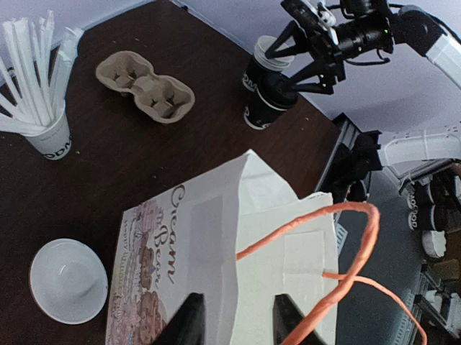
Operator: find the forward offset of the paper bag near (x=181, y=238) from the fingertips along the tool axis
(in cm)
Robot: around 9.3 cm
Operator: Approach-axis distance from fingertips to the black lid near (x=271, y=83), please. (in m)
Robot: around 0.401 m
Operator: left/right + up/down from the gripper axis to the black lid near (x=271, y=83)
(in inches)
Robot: right by 2.3 in, then up by 3.0 in
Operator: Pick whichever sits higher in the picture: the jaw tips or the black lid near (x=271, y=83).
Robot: the black lid near (x=271, y=83)
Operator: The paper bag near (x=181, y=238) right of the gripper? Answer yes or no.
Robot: no
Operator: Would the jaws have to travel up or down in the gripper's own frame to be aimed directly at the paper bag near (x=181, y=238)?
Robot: down
